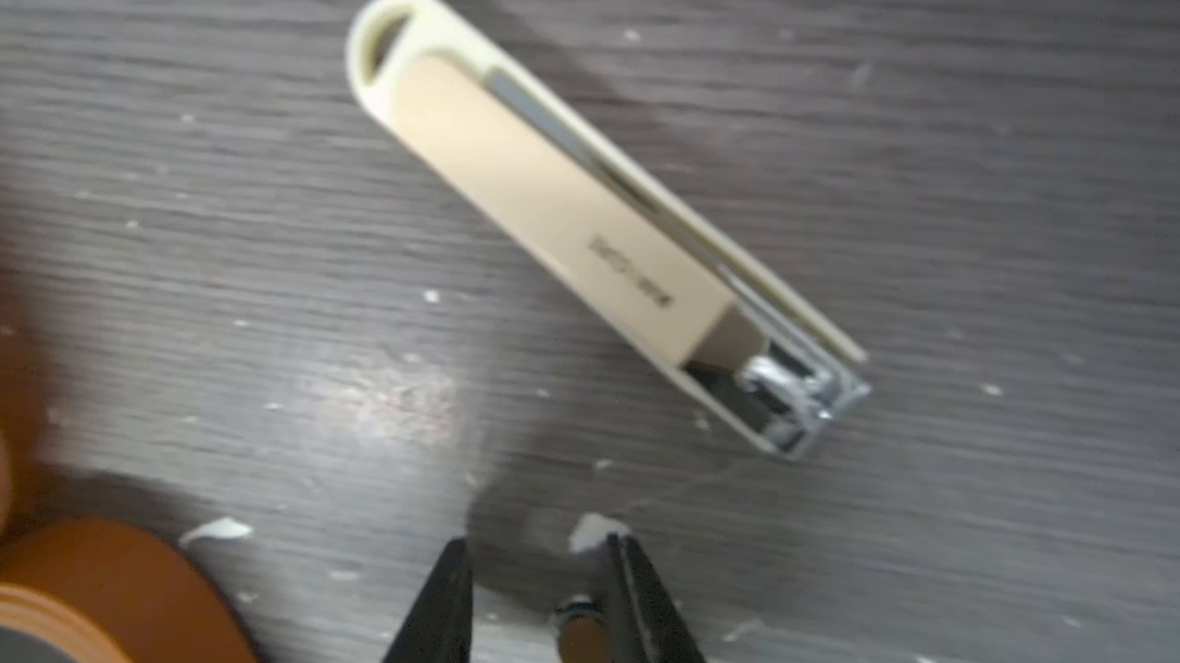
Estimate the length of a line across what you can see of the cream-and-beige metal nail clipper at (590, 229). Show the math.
Real size ≈ 1.9 cm
Endpoints: (553, 275), (642, 167)
Apparent size = √((642 − 553)² + (275 − 167)²) = 140 px
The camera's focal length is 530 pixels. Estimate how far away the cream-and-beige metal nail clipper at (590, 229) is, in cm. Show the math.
Depth = focal length × real size ÷ apparent size = 530 × 1.9 ÷ 140 = 7.2 cm
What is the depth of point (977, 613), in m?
0.090
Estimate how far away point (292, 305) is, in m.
0.093
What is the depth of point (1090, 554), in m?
0.086
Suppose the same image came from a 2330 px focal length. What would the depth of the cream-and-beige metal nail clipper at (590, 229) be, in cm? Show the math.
Depth = focal length × real size ÷ apparent size = 2330 × 1.9 ÷ 140 = 31.6 cm
